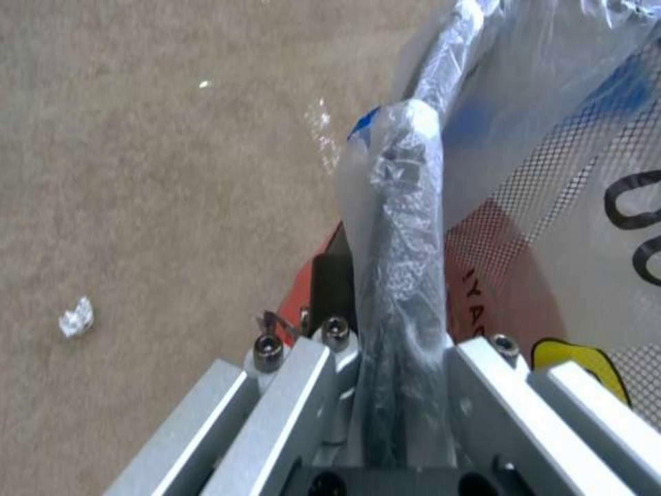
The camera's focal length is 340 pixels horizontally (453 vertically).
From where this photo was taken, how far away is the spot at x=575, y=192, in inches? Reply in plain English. The spot at x=575, y=192 appears at a camera distance of 7 in.
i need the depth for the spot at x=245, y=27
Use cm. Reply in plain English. Looking through the camera, the spot at x=245, y=27 is about 58 cm away.
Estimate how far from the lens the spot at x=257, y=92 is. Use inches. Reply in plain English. The estimated depth of the spot at x=257, y=92 from the camera is 21 in.
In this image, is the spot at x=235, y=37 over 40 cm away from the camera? Yes.
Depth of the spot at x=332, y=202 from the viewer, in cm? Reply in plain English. The spot at x=332, y=202 appears at a camera distance of 52 cm.
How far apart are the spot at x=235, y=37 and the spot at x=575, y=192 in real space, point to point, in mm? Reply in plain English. Between the spot at x=235, y=37 and the spot at x=575, y=192, the distance is 534 mm.
